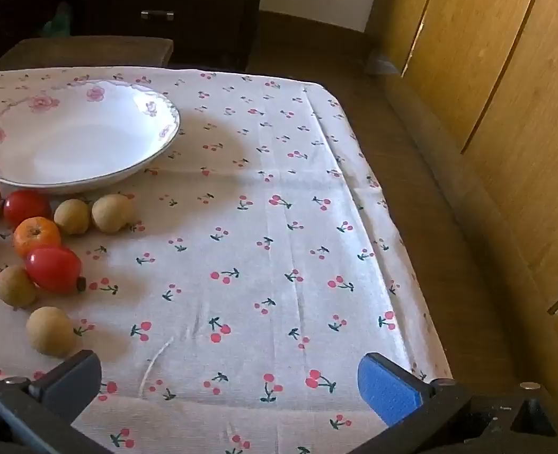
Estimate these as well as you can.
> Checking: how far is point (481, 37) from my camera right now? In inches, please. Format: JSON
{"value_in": 28.7}
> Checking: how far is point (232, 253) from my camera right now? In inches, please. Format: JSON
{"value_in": 10.9}
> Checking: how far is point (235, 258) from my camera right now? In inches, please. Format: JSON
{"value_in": 10.8}
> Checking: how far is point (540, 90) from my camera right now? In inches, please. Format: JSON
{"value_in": 22.5}
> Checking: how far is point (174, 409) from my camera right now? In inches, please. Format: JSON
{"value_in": 7.3}
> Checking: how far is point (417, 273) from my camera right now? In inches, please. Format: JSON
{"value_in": 28.1}
